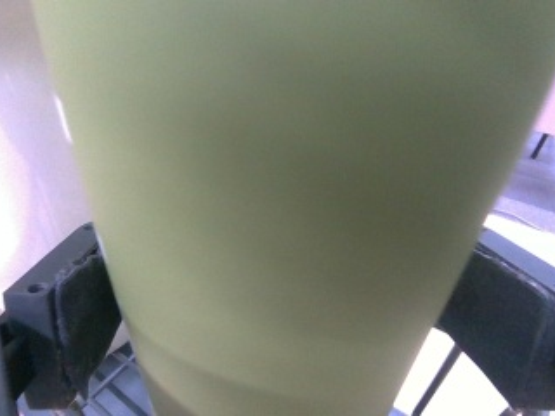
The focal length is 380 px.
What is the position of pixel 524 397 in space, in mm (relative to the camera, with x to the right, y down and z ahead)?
(45, 35, 73)

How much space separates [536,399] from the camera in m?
0.07

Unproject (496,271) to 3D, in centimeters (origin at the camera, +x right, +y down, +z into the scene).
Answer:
(4.1, 1.2, 7.5)

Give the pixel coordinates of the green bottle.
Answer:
(293, 200)

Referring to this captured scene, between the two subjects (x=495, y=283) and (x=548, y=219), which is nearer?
(x=495, y=283)

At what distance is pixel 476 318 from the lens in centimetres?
8.1

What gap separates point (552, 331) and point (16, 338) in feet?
0.30

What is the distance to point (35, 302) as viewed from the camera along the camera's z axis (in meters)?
0.06

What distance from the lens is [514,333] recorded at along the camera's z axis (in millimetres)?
73

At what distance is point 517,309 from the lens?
7.2cm

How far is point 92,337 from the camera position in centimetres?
7.2

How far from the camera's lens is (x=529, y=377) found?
7.1 centimetres

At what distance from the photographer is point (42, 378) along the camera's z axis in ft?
0.21

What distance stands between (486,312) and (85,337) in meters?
0.08
